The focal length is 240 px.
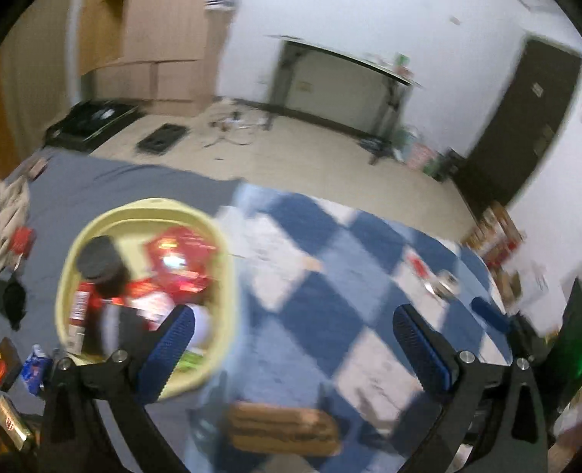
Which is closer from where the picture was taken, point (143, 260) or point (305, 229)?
point (143, 260)

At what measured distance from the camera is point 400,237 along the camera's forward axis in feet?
1.317

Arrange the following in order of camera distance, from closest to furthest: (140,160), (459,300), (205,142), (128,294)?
(128,294) < (459,300) < (140,160) < (205,142)

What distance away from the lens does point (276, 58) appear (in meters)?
1.373

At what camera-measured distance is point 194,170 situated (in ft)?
3.429

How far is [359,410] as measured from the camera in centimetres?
21.8

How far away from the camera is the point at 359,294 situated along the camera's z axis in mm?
316

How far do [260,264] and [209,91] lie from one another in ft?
5.540

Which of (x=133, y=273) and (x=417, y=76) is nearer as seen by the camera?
(x=133, y=273)

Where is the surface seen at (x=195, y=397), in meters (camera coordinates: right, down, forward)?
(-0.103, 0.171, 0.195)

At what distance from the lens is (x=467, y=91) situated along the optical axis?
1.219 meters

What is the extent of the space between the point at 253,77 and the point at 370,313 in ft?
5.988

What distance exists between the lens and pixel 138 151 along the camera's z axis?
103.7 cm

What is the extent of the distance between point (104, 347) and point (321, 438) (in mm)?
242

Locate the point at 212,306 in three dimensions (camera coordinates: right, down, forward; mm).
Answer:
(-91, 81, 256)

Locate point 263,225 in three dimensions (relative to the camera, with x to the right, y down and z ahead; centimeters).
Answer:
(-4.0, -1.7, 34.9)

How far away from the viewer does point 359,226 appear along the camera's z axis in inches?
15.52

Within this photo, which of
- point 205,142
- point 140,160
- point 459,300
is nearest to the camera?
point 459,300

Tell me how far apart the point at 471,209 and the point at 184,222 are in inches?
81.90

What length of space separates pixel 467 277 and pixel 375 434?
0.342 m

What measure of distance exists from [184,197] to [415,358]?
37.9 centimetres

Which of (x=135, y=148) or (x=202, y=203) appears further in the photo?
(x=135, y=148)

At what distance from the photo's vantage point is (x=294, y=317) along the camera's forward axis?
0.928 ft
